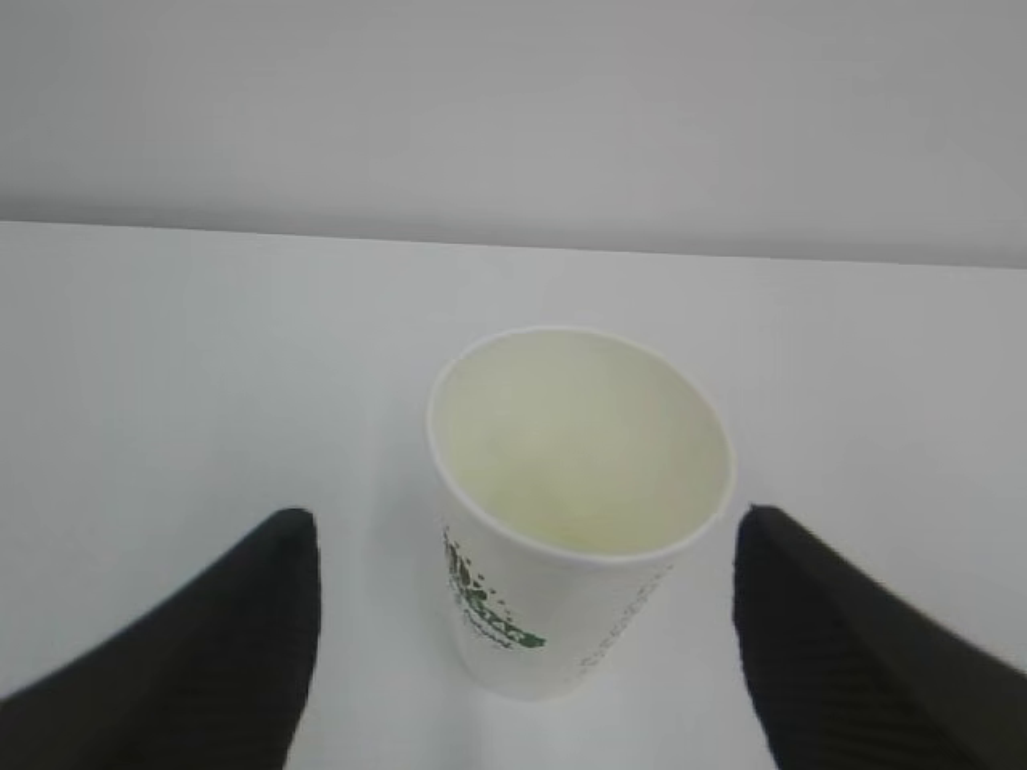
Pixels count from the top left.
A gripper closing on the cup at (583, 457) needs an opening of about 7.9 centimeters.
